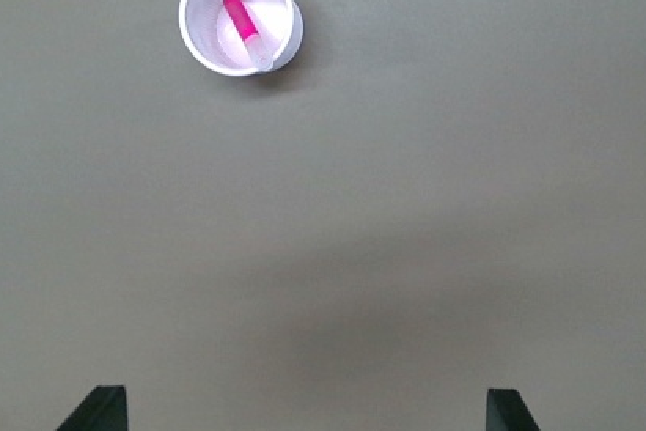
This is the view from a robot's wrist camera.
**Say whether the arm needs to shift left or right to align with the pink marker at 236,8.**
Left

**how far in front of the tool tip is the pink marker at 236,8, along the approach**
375 mm

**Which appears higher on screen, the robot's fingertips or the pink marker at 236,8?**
The pink marker at 236,8

